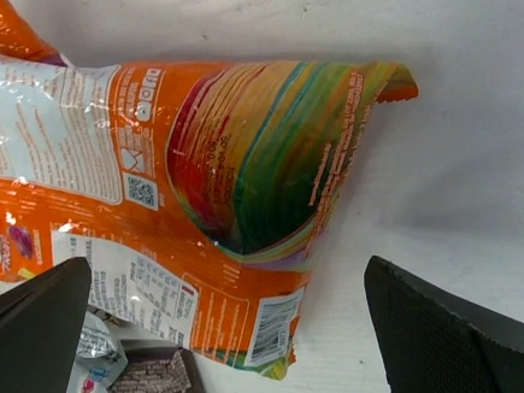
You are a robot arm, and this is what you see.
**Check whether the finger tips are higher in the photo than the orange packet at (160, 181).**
No.

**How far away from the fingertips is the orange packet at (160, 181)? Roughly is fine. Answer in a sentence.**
Distance from the claw tips to the orange packet at (160, 181) is estimated at 3 cm.

